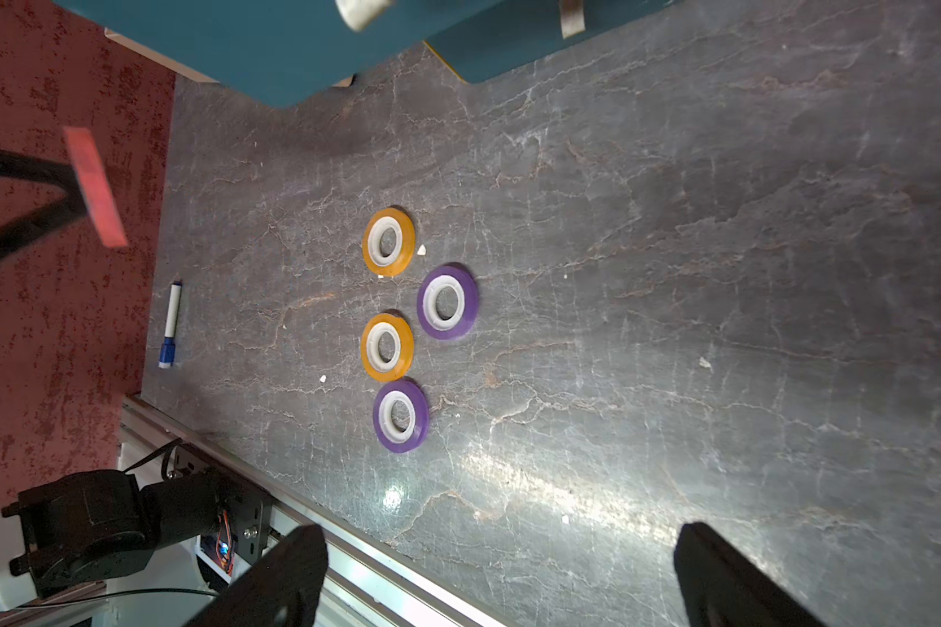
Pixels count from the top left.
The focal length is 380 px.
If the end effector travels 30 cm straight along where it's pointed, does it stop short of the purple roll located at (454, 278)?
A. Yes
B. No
B. No
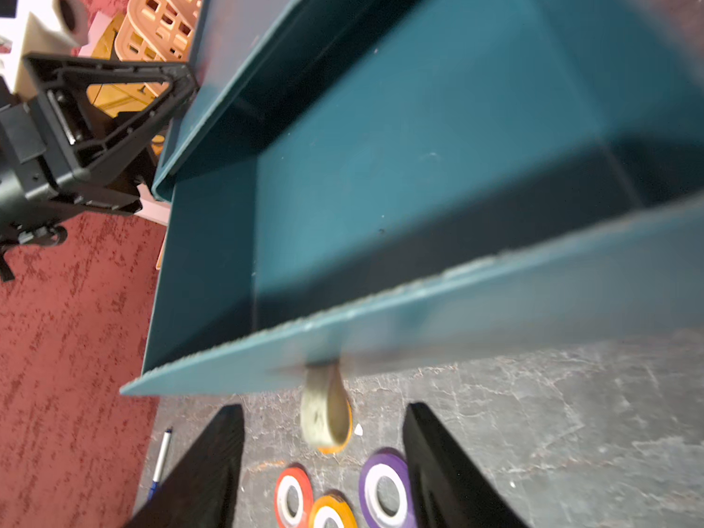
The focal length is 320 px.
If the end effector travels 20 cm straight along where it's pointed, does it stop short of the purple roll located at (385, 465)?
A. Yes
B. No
B. No
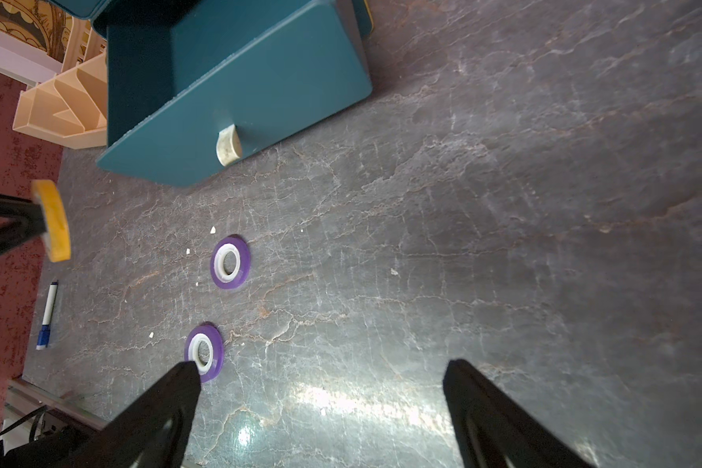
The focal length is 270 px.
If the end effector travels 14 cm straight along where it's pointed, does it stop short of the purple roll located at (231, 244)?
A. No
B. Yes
B. Yes
